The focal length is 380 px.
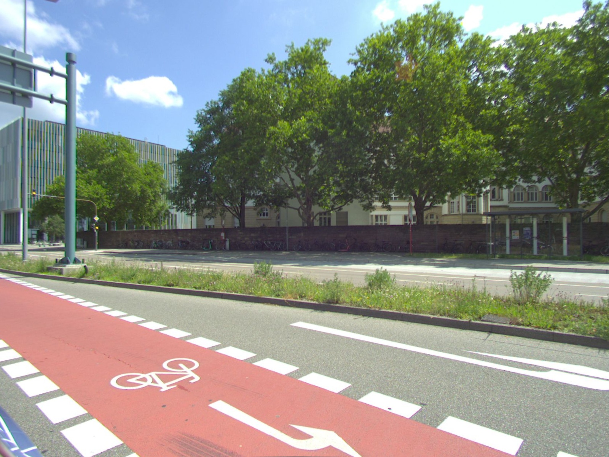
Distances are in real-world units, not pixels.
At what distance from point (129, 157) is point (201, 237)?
63.4ft

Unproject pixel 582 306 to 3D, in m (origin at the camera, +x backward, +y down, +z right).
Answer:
(-6.22, 1.23, 4.50)

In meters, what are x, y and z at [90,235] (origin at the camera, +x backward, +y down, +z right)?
(-53.13, 1.02, -30.18)

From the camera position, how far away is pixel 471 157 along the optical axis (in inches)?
898

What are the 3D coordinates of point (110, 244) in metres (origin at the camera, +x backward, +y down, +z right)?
(-50.20, 2.09, -25.80)

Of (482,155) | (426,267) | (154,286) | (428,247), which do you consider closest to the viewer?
(154,286)

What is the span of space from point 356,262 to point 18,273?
16.4 m

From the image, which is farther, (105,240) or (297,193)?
(105,240)

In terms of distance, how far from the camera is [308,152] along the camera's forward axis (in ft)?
88.4

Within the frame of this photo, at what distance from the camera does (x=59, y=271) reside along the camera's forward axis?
41.4 ft

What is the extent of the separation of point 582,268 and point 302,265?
530 inches

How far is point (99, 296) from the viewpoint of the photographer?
8712mm

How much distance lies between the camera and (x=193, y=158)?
3662cm

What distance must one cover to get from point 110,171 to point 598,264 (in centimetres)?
5402

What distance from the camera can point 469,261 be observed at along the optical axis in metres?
20.5

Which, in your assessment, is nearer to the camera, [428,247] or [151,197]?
[428,247]

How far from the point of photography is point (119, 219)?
5361 centimetres

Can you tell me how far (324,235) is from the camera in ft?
110

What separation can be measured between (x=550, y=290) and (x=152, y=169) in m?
58.9

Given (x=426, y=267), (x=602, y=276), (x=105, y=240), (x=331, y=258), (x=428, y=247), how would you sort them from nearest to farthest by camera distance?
(x=602, y=276)
(x=426, y=267)
(x=331, y=258)
(x=428, y=247)
(x=105, y=240)

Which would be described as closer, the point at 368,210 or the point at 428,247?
the point at 428,247

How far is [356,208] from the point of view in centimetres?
4442

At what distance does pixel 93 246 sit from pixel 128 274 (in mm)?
47726
